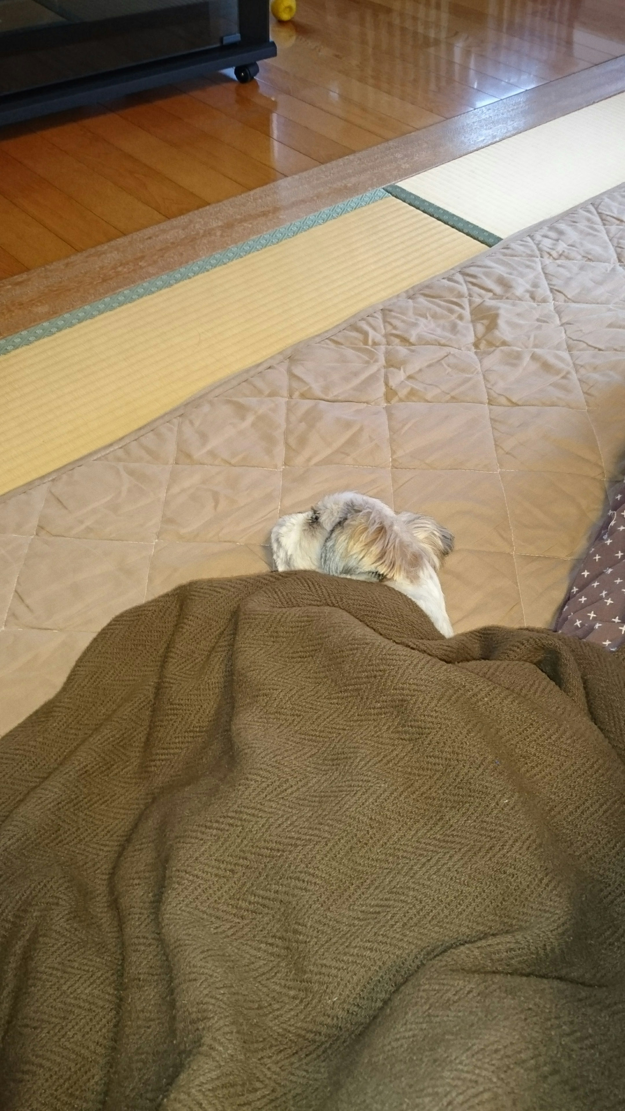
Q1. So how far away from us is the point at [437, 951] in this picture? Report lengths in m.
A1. About 0.967 m.

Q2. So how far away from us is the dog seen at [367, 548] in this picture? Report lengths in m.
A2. About 1.259 m.

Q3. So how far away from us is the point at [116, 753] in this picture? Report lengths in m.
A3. About 1.149 m.

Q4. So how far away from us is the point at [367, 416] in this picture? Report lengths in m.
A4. About 1.542 m.

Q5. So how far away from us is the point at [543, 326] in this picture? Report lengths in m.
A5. About 1.665 m.

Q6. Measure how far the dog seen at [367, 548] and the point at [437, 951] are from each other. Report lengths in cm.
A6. About 42.8 cm.

